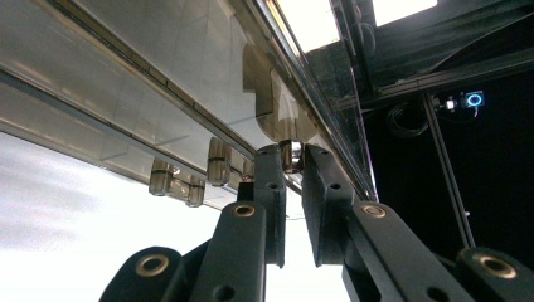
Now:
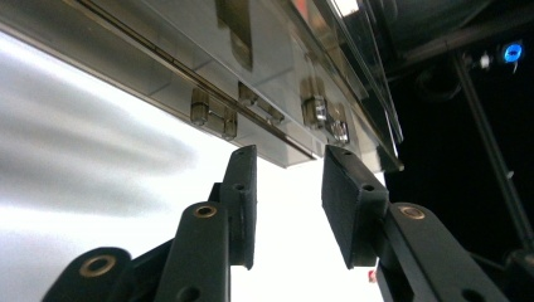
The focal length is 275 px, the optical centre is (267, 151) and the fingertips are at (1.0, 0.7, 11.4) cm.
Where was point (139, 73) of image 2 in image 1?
[90, 142]
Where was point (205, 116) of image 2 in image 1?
[167, 186]
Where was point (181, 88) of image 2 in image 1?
[141, 158]
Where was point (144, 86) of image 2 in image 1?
[95, 152]
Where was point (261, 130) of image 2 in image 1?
[230, 194]
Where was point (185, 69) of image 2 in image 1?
[147, 143]
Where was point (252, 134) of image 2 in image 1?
[221, 197]
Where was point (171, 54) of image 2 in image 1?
[129, 130]
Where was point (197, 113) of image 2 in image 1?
[157, 184]
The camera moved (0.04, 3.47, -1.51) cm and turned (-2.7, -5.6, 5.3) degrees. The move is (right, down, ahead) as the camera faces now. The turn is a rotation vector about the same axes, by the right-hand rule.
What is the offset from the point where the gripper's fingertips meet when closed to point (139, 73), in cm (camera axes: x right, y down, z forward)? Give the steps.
Same point in image 1: (90, 142)
Lens distortion: small
Corrected for the turn = (90, 142) rotated by (2.7, 5.6, -5.3) degrees = (125, 144)
Shift in y = 144 - 73 = 71 px
Pixels from centre = 144 - 151 = -7 px
Depth = (focal length * move down - pixels from centre * move ahead) / shift = (275 * 3.47 - (-7) * (-1.51)) / 71 = (954.25 - 10.57) / 71 = 943.68 / 71 = 13.3 cm
Right of the camera = (x - centre x) * depth / focal length = (139 - 267) * 13.3 / 275 = -6.2 cm
Down from the camera = (y - centre y) * depth / focal length = (73 - 151) * 13.3 / 275 = -3.8 cm
From the fingertips = (right, down, depth) - fingertips = (-6.2, -3.8, 13.3) - (1.0, 0.7, 11.4) = (-7.2, -4.5, 1.9) cm
Between the fingers? no
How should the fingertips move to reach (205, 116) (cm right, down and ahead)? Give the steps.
Same point in image 1: (167, 186)
Lens distortion: small
Corrected for the turn = (167, 186) rotated by (2.7, 5.6, -5.3) degrees = (200, 180)
Shift in y = 180 - 116 = 64 px
Pixels from centre = 180 - 151 = 29 px
Depth = (focal length * move down - pixels from centre * move ahead) / shift = (275 * 3.47 - 29 * (-1.51)) / 64 = (954.25 - (-43.79)) / 64 = 998.04 / 64 = 15.6 cm
Right of the camera = (x - centre x) * depth / focal length = (205 - 267) * 15.6 / 275 = -3.5 cm
Down from the camera = (y - centre y) * depth / focal length = (116 - 151) * 15.6 / 275 = -2.0 cm
From the fingertips = (right, down, depth) - fingertips = (-3.5, -2.0, 15.6) - (1.0, 0.7, 11.4) = (-4.5, -2.7, 4.2) cm
Between the fingers? no
